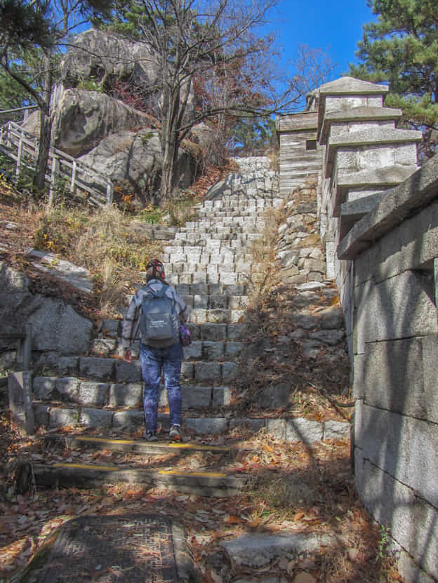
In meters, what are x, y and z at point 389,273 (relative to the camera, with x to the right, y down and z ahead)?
(1.04, -0.11, 2.57)

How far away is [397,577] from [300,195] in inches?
297

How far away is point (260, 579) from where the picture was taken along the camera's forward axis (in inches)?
90.7

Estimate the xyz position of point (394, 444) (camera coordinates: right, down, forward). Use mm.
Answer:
(989, 861, 2378)

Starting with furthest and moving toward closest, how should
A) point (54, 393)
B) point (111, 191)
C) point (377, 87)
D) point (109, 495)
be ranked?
point (111, 191), point (54, 393), point (377, 87), point (109, 495)

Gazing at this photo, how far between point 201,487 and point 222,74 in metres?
17.2

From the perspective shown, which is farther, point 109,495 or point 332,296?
point 332,296

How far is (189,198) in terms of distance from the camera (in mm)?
13178

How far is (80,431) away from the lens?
433 cm

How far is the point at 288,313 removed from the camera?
5.54m

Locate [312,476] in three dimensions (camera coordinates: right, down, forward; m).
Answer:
(0.69, 1.38, 3.15)

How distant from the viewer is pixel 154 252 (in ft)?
27.3

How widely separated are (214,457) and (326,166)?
3.04 meters

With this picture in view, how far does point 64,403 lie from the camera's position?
187 inches

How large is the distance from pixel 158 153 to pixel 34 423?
36.9ft

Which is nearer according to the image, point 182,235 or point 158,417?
point 158,417

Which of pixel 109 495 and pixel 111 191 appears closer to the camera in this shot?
pixel 109 495

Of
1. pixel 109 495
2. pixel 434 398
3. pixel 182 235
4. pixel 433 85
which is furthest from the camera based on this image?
pixel 433 85

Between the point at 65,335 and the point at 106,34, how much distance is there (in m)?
15.9

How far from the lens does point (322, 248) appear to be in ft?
21.9

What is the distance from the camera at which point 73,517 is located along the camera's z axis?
293 centimetres

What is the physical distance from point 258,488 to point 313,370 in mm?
1707

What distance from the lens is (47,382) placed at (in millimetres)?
4914
